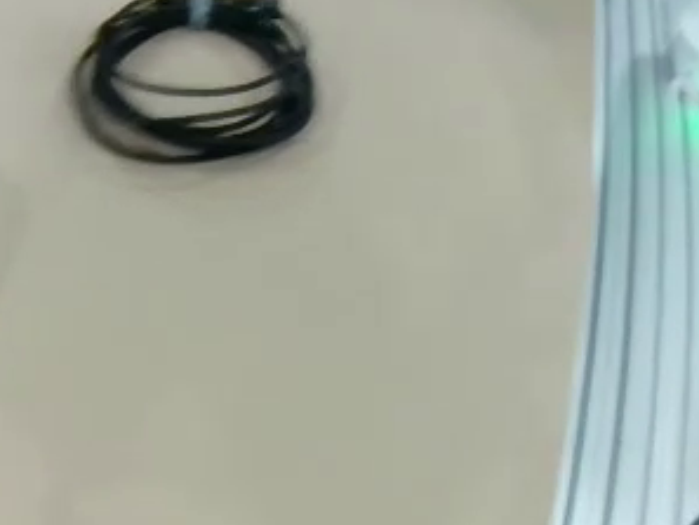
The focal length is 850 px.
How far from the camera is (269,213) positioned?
449 millimetres

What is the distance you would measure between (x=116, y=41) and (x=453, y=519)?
330 millimetres

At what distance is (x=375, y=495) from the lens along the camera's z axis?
0.372 metres

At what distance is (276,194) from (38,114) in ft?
0.469

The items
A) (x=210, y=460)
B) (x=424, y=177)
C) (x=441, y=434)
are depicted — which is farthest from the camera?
(x=424, y=177)

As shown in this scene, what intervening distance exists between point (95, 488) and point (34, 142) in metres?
0.203

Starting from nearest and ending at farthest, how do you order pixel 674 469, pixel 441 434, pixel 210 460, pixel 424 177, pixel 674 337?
pixel 210 460
pixel 441 434
pixel 424 177
pixel 674 469
pixel 674 337

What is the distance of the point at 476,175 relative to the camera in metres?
0.503

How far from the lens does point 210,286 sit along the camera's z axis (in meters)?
0.415

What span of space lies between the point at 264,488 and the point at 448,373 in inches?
4.42

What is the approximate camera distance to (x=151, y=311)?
1.307ft

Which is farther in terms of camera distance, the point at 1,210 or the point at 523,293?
the point at 523,293

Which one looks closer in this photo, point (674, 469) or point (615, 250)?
point (674, 469)

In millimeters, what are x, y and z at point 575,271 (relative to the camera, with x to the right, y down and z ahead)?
(130, 3, 479)

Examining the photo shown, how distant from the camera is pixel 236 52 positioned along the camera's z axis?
520 millimetres

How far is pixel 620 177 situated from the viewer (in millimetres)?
760

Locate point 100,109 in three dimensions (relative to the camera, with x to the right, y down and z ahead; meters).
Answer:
(-0.139, -0.089, 0.466)

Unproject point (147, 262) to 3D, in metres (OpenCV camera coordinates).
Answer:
(-0.100, -0.001, 0.414)

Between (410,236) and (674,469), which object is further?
(674,469)

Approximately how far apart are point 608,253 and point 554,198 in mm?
218

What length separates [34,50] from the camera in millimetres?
486

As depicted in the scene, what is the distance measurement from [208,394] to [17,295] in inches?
4.14

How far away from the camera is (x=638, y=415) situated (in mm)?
615
